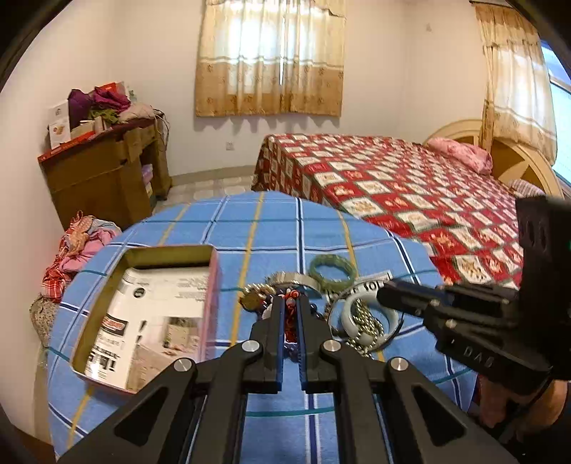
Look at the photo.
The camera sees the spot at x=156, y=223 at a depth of 0.4 m.
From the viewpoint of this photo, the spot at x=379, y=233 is 0.3 m away.
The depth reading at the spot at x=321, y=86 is 1.8 m.
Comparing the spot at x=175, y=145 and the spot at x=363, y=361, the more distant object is the spot at x=175, y=145.
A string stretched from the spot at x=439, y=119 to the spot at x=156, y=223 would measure 2.6 m.
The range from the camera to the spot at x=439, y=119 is 1.6 m.
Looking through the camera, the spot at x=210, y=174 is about 2.1 m away.
